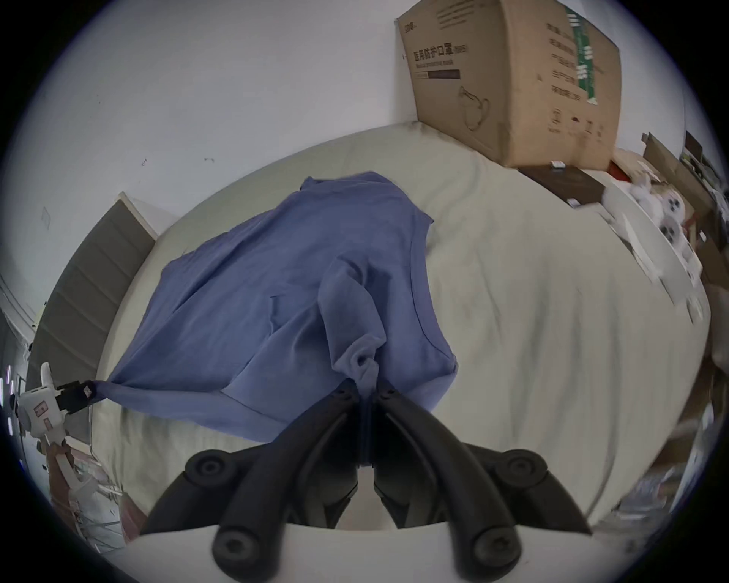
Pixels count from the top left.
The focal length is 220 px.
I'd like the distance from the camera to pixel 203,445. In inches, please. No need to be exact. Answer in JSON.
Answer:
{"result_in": 7}
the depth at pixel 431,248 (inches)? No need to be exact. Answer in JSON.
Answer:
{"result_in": 10}
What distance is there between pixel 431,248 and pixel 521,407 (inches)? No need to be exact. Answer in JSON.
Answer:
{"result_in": 8}
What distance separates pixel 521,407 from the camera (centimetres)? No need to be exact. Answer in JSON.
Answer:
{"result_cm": 14}
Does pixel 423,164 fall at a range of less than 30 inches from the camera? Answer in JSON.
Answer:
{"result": true}
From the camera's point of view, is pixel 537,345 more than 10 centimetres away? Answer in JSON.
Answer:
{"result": true}
